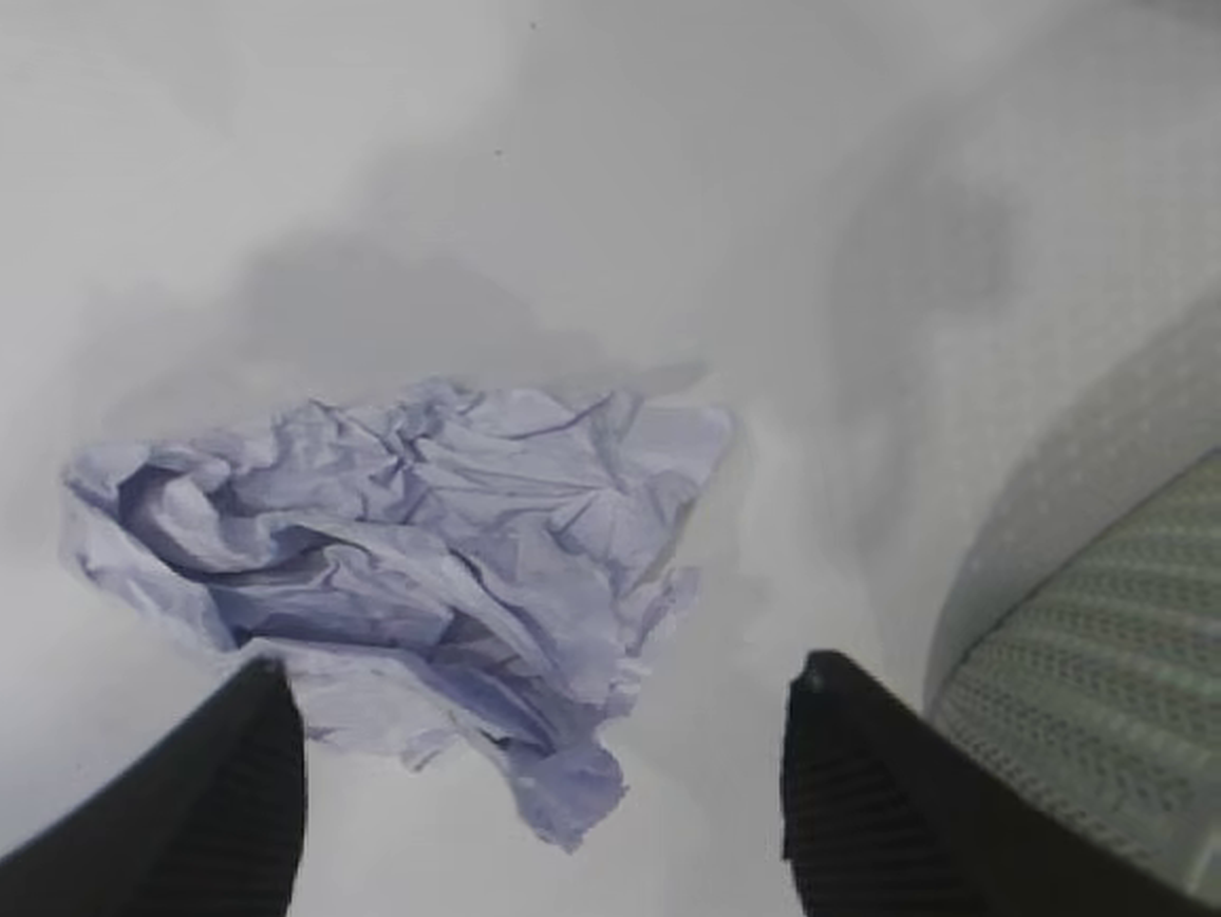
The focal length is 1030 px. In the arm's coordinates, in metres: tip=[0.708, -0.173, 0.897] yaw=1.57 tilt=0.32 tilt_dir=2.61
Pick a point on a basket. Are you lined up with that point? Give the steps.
Basket: pixel (1118, 675)
Spot straight below the gripper: (456, 523)
Error right in the picture ≈ 0.111 m
Error up in the picture ≈ -0.020 m
Picture right, in the arm's axes = (cos(yaw), sin(yaw)) = (cos(1.57), sin(1.57)) = (0.001, 1.000)
Picture up, in the arm's axes = (-sin(yaw), cos(yaw)) = (-1.000, 0.001)
Move = error right * picture right + error up * picture up = 0.111 * (0.001, 1.000) + (-0.020) * (-1.000, 0.001) = (0.020, 0.111) m
New position = tip + move = (0.708, -0.173) + (0.020, 0.111) = (0.728, -0.062) m
Length of the move = sqrt(0.020^2 + 0.111^2) = 0.113 m
Lined up (within 0.02 m)? 0.113 >= 0.02, so no
